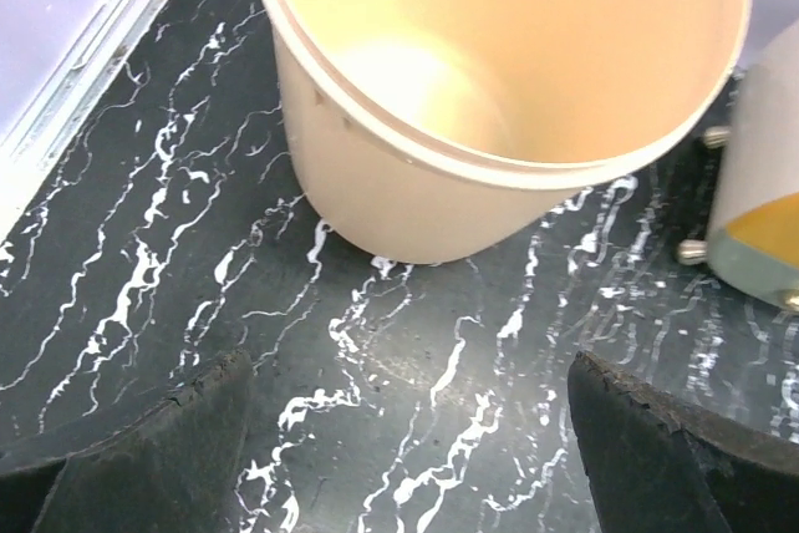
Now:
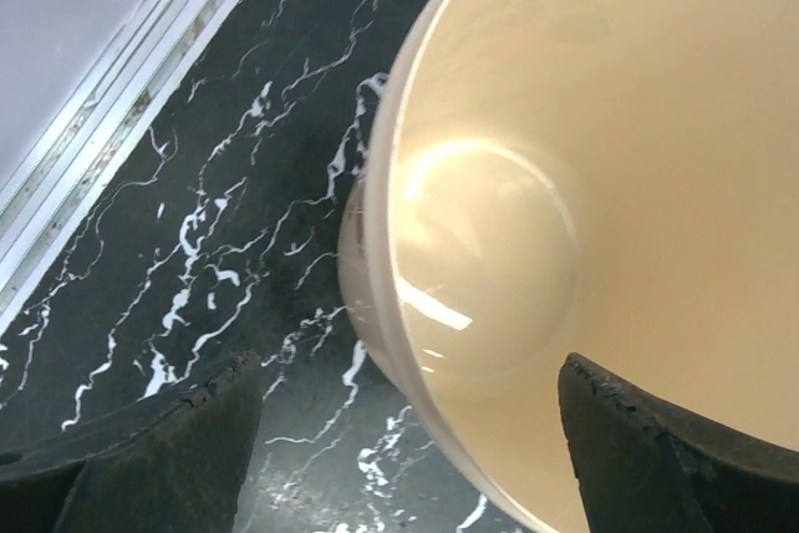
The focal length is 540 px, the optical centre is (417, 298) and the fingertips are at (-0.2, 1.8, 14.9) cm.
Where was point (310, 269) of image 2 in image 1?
[270, 166]
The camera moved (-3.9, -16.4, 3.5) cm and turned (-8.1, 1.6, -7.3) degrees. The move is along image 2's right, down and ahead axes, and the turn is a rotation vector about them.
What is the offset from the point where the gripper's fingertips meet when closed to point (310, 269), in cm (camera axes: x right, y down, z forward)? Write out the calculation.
In image 1: (270, 166)
Lens distortion: small
Without the rotation = (270, 166) rotated by (8.1, -1.6, 7.3) degrees = (270, 60)
Shift in y = 60 − 269 = -209 px
Pixels from centre = 60 − 298 = -238 px
Depth = (focal length × move down − pixels from centre × move ahead) / shift = (540 × (-16.4) − (-238) × 3.5) / (-209) = (-8856 − (-833)) / (-209) = -8023 / (-209) = 38.4 cm
Right of the camera = (x − centre x) × depth / focal length = (310 − 417) × 38.4 / 540 = -7.6 cm
Down from the camera = (y − centre y) × depth / focal length = (269 − 298) × 38.4 / 540 = -2.1 cm
From the fingertips = (right, down, depth) − fingertips = (-7.6, -2.1, 38.4) − (-0.2, 1.8, 14.9) = (-7.4, -3.9, 23.5) cm
Between the fingers? no
